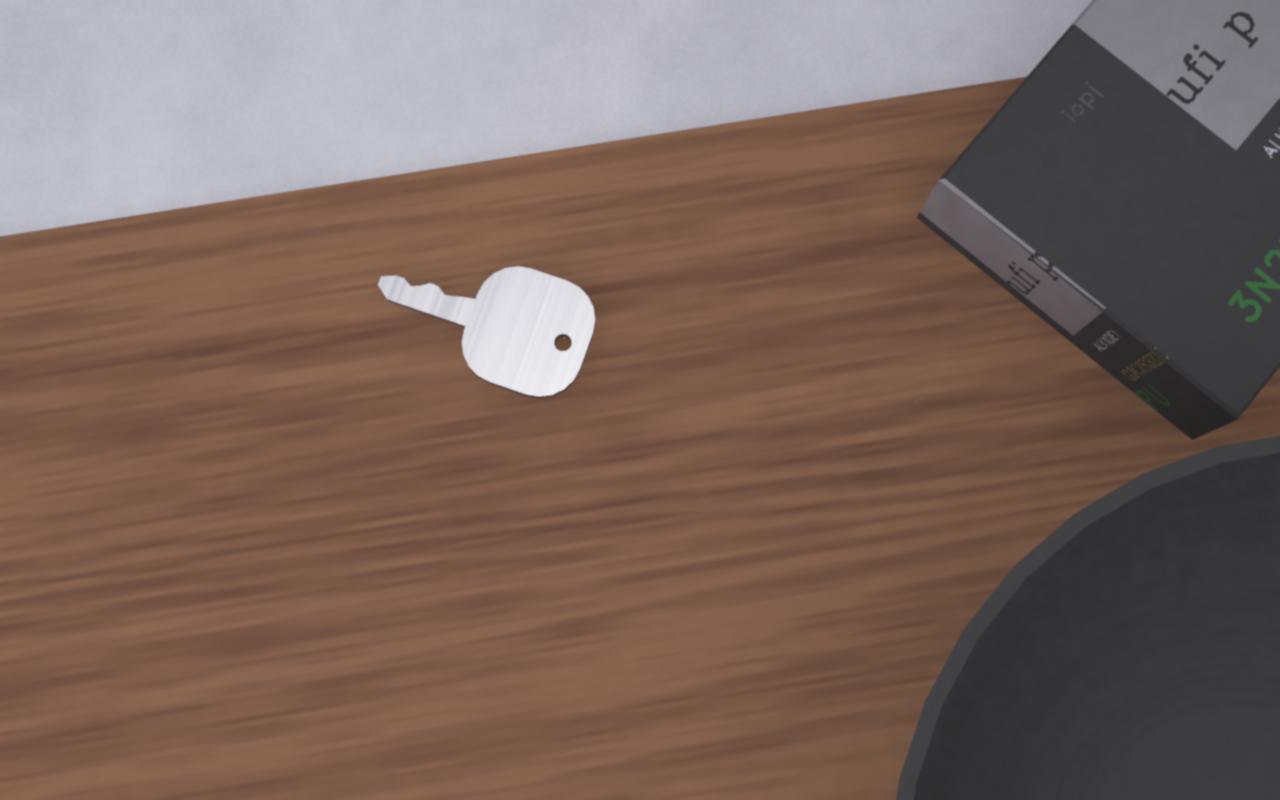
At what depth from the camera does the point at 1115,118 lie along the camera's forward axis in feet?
1.139

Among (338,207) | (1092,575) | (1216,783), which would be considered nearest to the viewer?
(1092,575)

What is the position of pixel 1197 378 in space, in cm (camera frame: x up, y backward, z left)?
(0.4, -33.8, -11.2)

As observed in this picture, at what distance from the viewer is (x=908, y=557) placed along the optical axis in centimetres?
36.1

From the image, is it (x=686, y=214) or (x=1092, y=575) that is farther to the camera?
(x=686, y=214)

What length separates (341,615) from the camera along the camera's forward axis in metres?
0.359

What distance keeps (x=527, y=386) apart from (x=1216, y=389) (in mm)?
142

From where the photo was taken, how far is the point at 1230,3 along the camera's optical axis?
1.153ft

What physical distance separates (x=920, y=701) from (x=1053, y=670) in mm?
31

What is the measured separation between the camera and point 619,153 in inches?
14.82

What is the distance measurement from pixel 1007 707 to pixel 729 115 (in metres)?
0.143

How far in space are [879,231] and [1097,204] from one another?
0.050 metres

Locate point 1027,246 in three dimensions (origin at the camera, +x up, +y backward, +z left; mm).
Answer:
(31, -343, -79)

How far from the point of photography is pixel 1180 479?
0.304 meters

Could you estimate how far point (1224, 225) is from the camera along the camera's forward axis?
1.127ft

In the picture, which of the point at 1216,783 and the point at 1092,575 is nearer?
the point at 1092,575

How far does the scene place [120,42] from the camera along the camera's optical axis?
0.382 m
